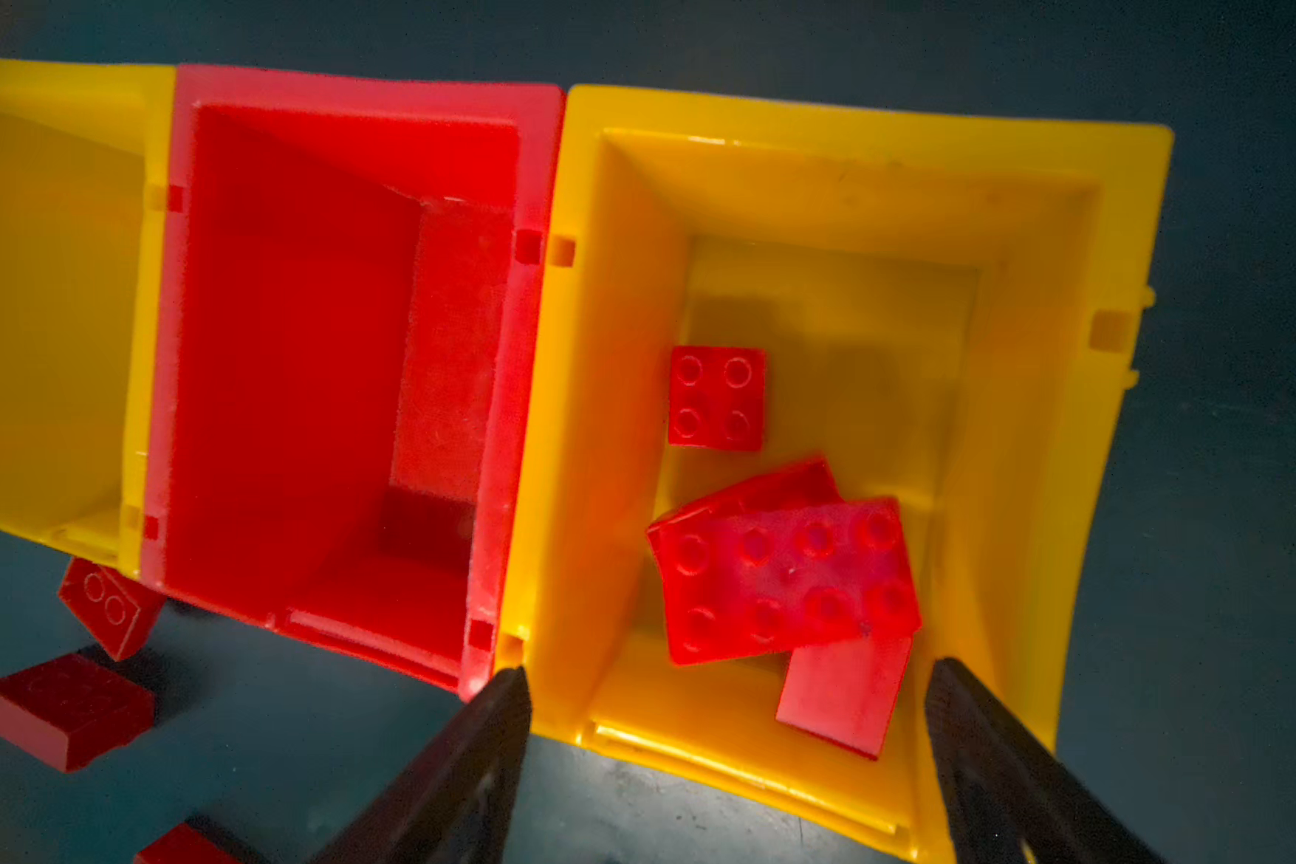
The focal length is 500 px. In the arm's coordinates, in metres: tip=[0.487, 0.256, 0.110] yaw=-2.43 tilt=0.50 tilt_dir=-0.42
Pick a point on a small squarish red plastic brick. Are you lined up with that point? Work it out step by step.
Small squarish red plastic brick: pixel (716, 376)
Where the gripper would land: (755, 639)
Offset right in the image ≈ -0.018 m
Offset up in the image ≈ 0.065 m
Image right, in the arm's axes = (cos(yaw), sin(yaw)) = (cos(-2.43), sin(-2.43)) = (-0.757, -0.653)
Image up, in the arm's axes = (-sin(yaw), cos(yaw)) = (0.653, -0.757)
Move = offset right × image right + offset up × image up = -0.018 × (-0.757, -0.653) + 0.065 × (0.653, -0.757) = (0.056, -0.037) m
Goal = tip + move = (0.487, 0.256) + (0.056, -0.037) = (0.543, 0.219) m
Length of the move = √(0.056² + (-0.037)²) = 0.067 m
Lined up (within 0.02 m)? 0.067 ≥ 0.02, so no
